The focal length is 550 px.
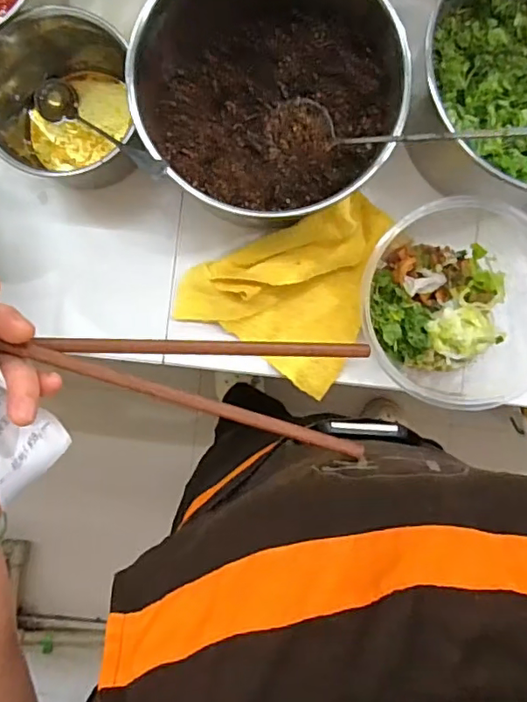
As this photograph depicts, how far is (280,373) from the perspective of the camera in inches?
21.29

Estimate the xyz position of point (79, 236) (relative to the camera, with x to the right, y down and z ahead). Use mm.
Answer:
(-185, -117, 549)

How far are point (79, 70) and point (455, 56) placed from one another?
365mm

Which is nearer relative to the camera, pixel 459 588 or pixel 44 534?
pixel 459 588

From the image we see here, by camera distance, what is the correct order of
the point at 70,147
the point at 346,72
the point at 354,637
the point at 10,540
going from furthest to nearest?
the point at 10,540 → the point at 70,147 → the point at 346,72 → the point at 354,637

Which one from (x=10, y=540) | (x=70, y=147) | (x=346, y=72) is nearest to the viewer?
(x=346, y=72)

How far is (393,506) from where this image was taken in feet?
0.898

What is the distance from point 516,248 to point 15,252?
49.4cm

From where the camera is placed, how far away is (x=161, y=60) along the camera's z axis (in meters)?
0.504

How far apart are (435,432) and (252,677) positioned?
108.6 cm

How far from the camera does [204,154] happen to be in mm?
509

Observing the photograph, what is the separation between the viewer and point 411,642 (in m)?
0.198

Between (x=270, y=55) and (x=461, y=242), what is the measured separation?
0.260m

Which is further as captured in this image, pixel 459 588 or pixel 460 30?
pixel 460 30

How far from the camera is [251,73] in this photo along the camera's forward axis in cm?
50.8

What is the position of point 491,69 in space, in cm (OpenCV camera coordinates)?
(21.5, -26.6, 50.4)

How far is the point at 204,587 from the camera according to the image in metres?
0.244

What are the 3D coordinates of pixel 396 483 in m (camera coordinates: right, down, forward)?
(0.067, 0.066, 0.286)

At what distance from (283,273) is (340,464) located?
0.222 metres

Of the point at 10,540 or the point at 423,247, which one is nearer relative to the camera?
the point at 423,247

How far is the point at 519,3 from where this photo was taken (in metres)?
0.495

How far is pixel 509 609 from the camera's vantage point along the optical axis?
0.205 metres

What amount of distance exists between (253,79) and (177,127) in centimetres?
8.6
